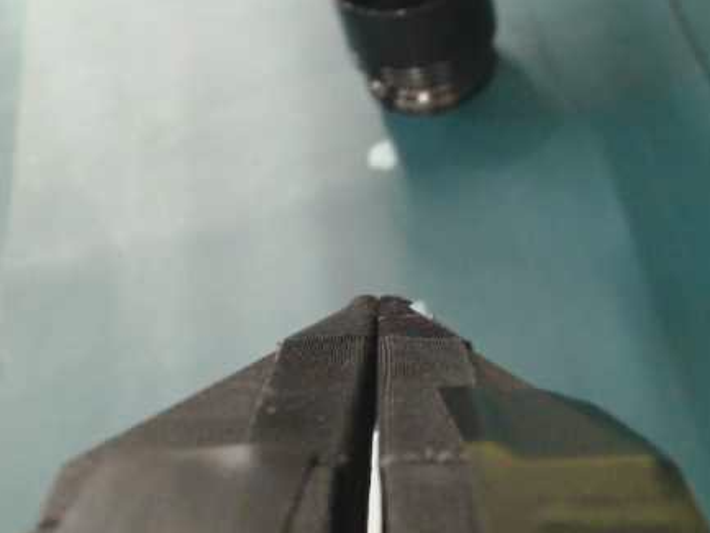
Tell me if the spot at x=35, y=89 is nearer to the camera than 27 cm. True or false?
False.
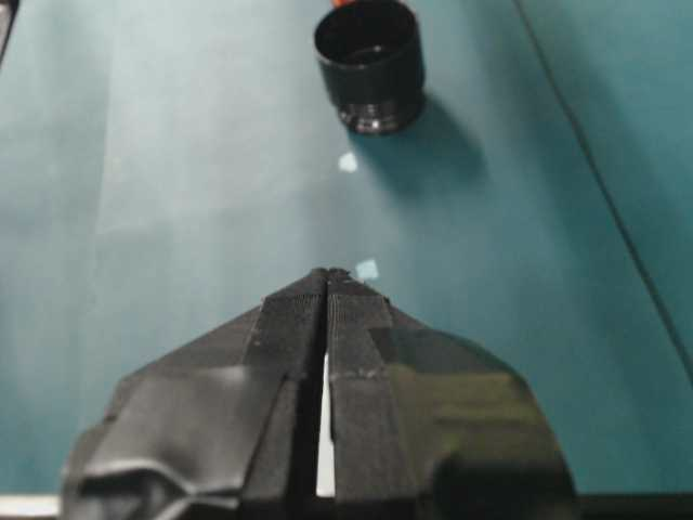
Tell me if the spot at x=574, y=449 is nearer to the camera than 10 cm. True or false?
False.
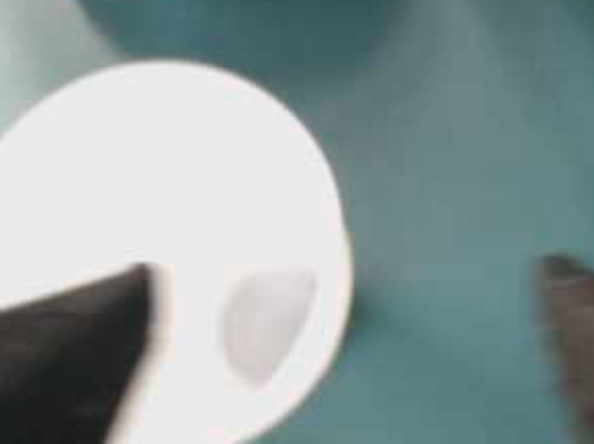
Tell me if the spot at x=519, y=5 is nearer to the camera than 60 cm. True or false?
True.
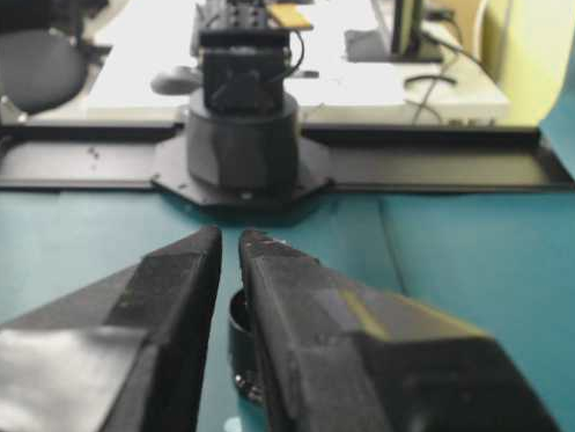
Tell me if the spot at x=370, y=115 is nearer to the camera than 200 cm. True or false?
True.
